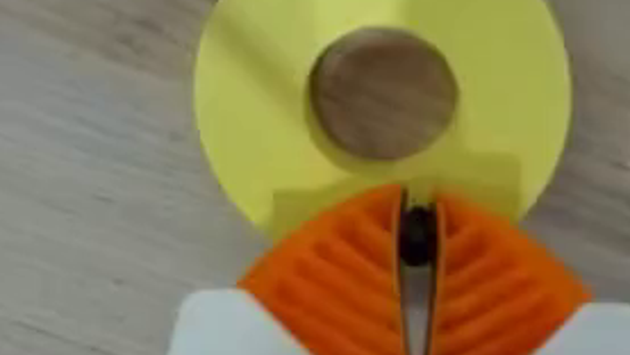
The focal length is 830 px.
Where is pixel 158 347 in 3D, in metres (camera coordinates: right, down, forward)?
(-0.044, 0.049, 0.243)

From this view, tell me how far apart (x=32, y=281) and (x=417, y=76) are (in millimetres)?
122

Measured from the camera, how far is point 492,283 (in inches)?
6.51

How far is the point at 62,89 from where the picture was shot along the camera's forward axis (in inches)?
8.80

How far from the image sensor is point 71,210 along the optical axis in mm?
233

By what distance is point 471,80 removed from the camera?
0.20 meters

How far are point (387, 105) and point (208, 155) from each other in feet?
0.15

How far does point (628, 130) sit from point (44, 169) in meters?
0.16

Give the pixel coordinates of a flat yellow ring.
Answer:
(383,71)

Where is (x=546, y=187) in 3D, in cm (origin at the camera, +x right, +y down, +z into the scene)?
(6.2, 0.3, 21.8)

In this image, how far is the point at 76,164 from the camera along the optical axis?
0.23 m

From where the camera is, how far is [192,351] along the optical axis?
0.15 m

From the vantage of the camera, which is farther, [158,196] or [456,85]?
[158,196]

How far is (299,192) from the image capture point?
0.22 m

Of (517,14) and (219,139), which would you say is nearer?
(517,14)

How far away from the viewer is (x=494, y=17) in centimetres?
19.1

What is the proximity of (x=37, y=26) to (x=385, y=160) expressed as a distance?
9.5 centimetres
